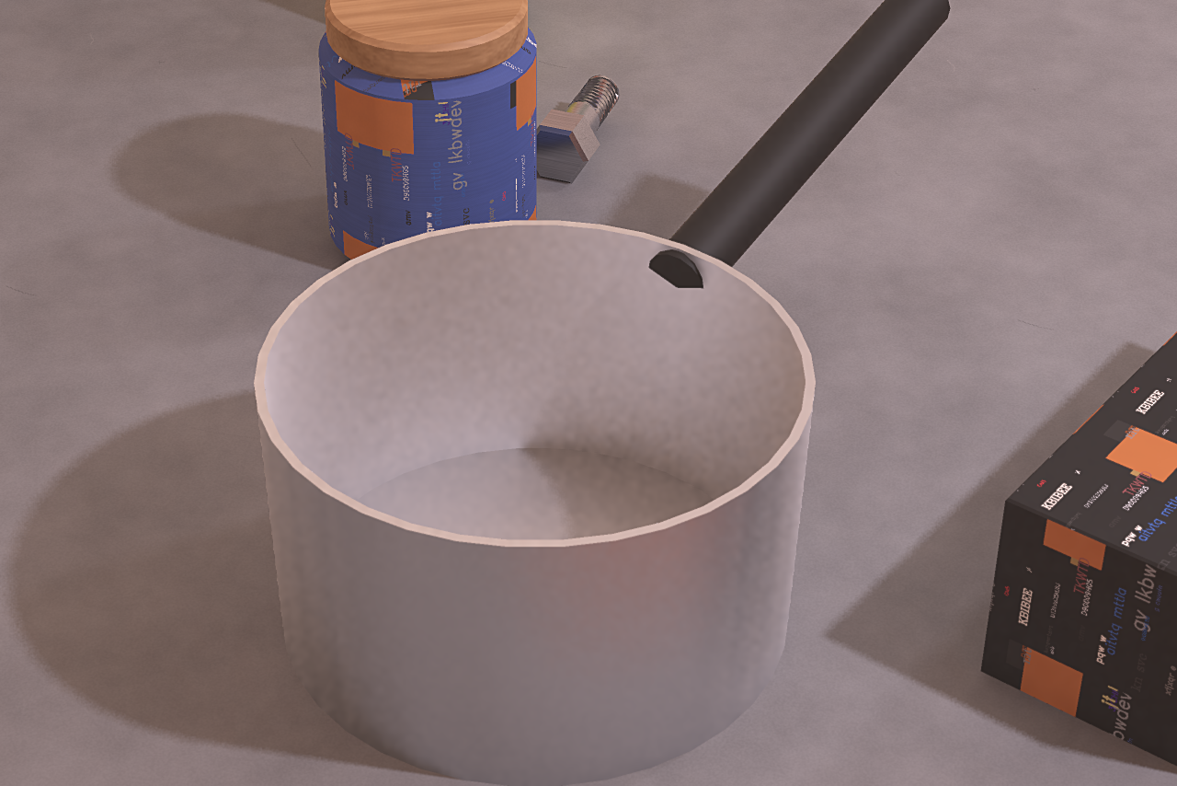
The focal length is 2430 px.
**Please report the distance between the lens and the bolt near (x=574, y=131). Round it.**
Somewhere near 99 cm.

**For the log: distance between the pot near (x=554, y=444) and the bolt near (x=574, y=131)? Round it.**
I'd say 19 cm.

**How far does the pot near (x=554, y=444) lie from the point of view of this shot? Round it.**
It's roughly 85 cm from the lens.

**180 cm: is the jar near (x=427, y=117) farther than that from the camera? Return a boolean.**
False

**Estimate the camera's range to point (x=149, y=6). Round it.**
It's about 113 cm away.

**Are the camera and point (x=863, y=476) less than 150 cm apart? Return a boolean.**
True

